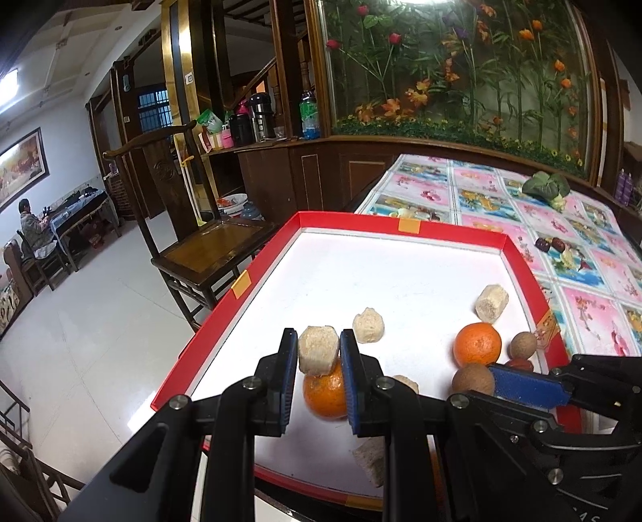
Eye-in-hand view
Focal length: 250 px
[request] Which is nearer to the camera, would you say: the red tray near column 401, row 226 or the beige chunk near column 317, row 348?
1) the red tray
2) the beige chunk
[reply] 2) the beige chunk
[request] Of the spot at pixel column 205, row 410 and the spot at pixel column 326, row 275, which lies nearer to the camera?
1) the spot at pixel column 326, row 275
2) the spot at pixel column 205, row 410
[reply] 2) the spot at pixel column 205, row 410
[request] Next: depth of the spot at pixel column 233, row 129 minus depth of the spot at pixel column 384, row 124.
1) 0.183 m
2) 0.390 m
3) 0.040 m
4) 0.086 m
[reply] 1) 0.183 m
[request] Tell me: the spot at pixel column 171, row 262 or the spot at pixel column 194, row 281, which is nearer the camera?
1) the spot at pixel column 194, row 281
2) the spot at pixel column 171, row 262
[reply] 1) the spot at pixel column 194, row 281
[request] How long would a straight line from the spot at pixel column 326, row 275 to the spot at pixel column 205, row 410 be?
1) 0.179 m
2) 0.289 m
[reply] 1) 0.179 m
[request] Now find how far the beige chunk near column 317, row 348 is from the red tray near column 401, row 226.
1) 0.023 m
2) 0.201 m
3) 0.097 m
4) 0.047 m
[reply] 2) 0.201 m
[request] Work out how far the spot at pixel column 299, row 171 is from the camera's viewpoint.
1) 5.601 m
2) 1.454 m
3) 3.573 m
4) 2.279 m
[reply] 2) 1.454 m
